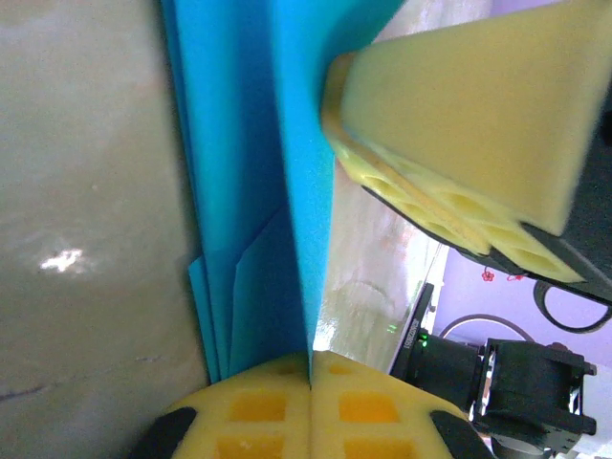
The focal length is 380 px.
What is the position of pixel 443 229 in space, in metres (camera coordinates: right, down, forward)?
(0.036, 0.000, 0.099)

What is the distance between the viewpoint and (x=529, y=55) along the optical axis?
0.176 ft

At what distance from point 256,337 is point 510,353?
1.097 ft

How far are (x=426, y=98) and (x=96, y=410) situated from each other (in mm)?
67

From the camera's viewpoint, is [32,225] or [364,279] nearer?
[32,225]

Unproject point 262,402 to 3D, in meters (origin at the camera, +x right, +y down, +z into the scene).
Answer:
(-0.008, 0.032, 0.070)

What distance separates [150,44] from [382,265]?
0.171m

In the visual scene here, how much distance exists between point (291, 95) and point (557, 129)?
0.041 meters

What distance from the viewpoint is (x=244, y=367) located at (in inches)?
3.10

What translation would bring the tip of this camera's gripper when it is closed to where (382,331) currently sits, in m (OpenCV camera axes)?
(0.049, 0.037, 0.151)

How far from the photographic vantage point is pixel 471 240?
92 mm

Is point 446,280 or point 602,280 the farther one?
point 446,280

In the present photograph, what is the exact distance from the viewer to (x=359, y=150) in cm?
7.6

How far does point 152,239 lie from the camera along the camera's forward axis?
5.3cm

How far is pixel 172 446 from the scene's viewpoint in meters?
0.055

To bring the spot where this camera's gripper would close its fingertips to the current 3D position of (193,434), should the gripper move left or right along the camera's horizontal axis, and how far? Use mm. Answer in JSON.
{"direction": "left", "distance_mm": 18}

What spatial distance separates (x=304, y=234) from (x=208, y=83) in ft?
0.119

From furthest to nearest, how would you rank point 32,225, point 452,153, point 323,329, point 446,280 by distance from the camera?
point 446,280 > point 323,329 > point 452,153 > point 32,225

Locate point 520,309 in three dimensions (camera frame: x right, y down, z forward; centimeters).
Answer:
(36.4, 13.6, 63.3)

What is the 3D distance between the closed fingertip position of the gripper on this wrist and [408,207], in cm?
4.4

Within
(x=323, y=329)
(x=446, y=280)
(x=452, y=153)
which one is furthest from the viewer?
(x=446, y=280)

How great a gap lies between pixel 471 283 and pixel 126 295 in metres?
0.699

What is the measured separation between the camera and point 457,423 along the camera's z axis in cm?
6.0

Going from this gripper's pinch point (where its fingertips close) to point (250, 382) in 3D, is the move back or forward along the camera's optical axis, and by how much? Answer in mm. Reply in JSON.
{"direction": "back", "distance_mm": 22}

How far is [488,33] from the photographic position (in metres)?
0.056

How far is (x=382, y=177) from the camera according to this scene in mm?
82
